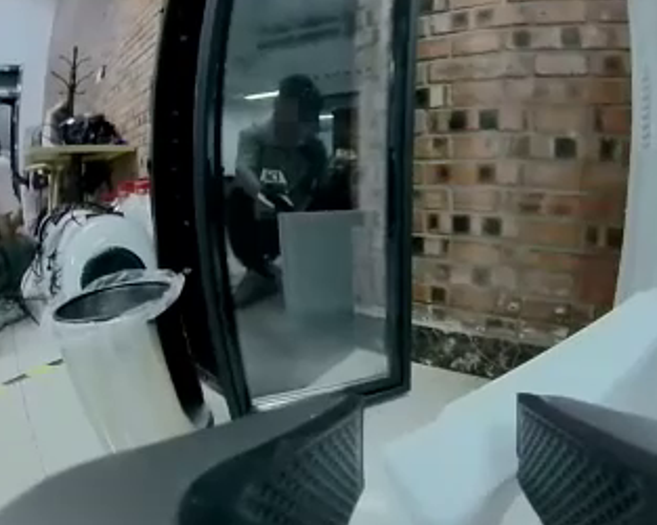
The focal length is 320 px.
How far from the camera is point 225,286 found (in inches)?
22.05

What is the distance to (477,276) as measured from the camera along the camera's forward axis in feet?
2.217

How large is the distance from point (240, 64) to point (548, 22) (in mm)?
607

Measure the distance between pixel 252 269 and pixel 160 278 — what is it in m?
0.219

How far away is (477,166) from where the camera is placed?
618mm

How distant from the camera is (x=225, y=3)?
17.61 inches

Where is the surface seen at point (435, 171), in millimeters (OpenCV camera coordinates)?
(240, -215, 687)

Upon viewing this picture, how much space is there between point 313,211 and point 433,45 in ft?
1.585

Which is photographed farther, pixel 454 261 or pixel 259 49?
pixel 454 261

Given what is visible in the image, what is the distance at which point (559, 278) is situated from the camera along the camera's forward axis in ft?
1.800

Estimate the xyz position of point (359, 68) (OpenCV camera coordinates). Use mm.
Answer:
(39, -359, 536)

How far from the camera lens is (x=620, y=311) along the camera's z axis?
16.6 cm

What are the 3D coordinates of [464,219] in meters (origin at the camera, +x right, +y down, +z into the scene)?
(0.304, -0.098, 0.666)

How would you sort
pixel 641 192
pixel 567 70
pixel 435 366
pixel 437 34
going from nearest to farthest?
pixel 641 192 → pixel 567 70 → pixel 437 34 → pixel 435 366

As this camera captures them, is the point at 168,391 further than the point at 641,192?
Yes

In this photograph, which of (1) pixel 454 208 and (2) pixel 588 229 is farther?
(1) pixel 454 208

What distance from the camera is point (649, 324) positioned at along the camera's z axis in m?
0.145

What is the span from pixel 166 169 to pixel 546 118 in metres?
0.877

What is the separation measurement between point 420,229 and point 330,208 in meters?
0.269

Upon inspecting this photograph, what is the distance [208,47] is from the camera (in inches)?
17.88

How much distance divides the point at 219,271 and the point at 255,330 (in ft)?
0.430

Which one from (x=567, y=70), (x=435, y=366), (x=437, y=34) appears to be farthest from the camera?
(x=435, y=366)

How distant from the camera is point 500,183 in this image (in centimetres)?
59.3
